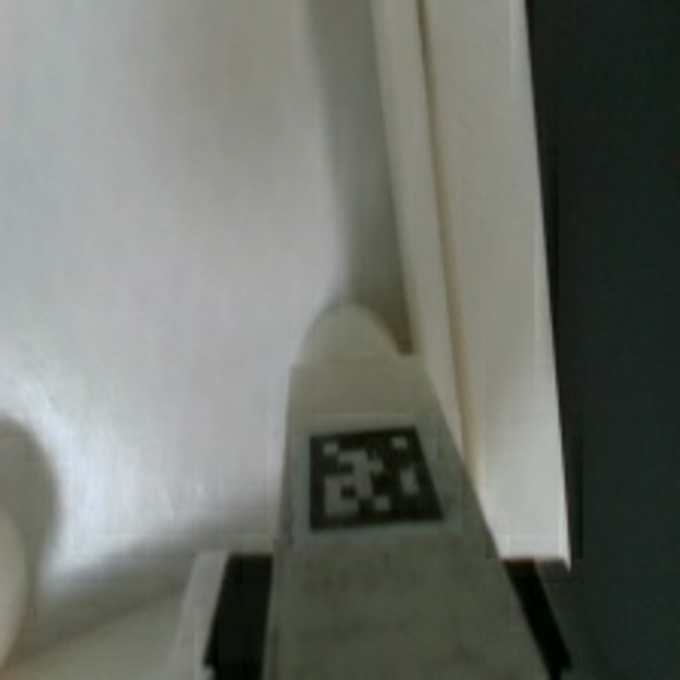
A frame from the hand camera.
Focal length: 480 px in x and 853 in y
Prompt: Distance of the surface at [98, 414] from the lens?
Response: Somewhere near 12.9cm.

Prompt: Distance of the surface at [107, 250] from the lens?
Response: Somewhere near 12.4cm.

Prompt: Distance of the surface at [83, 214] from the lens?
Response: Somewhere near 12.2cm.

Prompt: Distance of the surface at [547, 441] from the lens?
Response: Somewhere near 11.3cm.

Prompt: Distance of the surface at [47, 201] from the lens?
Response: Somewhere near 12.1cm.

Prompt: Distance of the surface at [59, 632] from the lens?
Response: Somewhere near 13.6cm.

